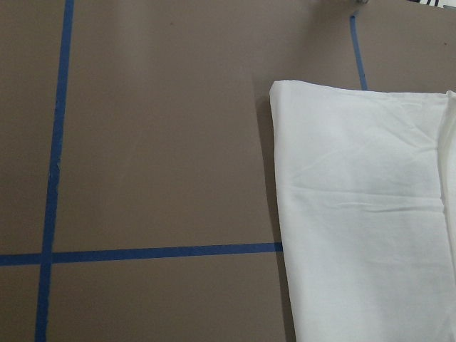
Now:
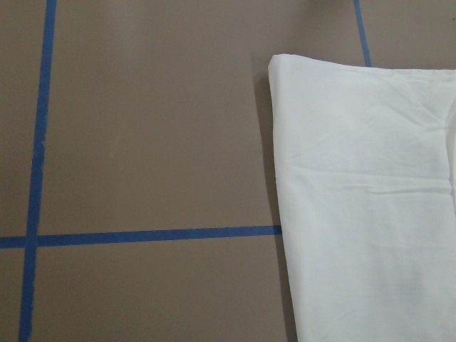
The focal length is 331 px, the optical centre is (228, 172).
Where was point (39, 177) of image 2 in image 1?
[54, 197]
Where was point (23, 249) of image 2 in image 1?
[38, 265]
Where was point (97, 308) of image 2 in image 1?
[108, 322]
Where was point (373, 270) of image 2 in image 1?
[370, 286]
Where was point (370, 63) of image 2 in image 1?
[366, 87]
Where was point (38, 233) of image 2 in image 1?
[53, 250]
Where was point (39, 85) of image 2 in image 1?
[55, 109]
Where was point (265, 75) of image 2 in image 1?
[266, 99]
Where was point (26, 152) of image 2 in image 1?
[42, 173]
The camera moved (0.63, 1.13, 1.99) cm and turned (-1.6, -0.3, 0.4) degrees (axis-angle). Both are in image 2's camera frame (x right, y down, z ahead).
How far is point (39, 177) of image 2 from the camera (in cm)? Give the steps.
In image 1: (54, 197)
Lens distortion: small
Corrected for the turn = (54, 197) rotated by (1.6, 0.3, -0.4) degrees = (57, 189)
Parallax in x = 57 - 39 = 18 px
Pixels from centre = 57 - 228 = -171 px
Depth = (focal length · move right - pixels from centre · move ahead) / parallax = (331 · 0.63 - (-171) · 1.99) / 18 = (208.53 - (-340.29)) / 18 = 548.82 / 18 = 30.5 cm
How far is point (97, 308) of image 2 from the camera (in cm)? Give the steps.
In image 1: (108, 322)
Lens distortion: small
Corrected for the turn = (108, 322) rotated by (1.6, 0.3, -0.4) degrees = (112, 312)
Parallax in x = 112 - 97 = 15 px
Pixels from centre = 112 - 228 = -116 px
Depth = (focal length · move right - pixels from centre · move ahead) / parallax = (331 · 0.63 - (-116) · 1.99) / 15 = (208.53 - (-230.84)) / 15 = 439.37 / 15 = 29.3 cm
